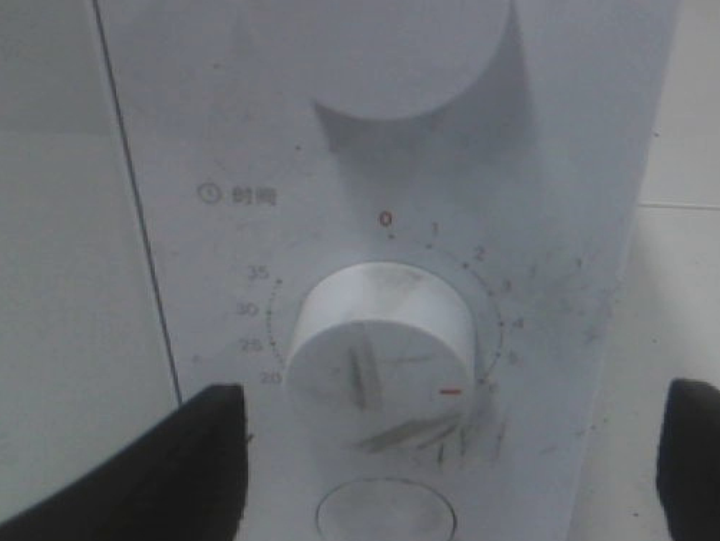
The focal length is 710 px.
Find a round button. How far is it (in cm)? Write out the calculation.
Position in the image: (387, 524)
Edge pixels: (317, 523), (455, 523)
Apparent size = 455 - 317 = 138 px
Actual size ≈ 3.6 cm
Depth = focal length × actual size / apparent size = 710 × 3.6 / 138 = 18.5 cm
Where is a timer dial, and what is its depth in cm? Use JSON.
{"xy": [385, 346], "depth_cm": 13.2}
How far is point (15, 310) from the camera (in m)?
0.151
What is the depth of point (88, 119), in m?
0.126
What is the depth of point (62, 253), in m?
0.143
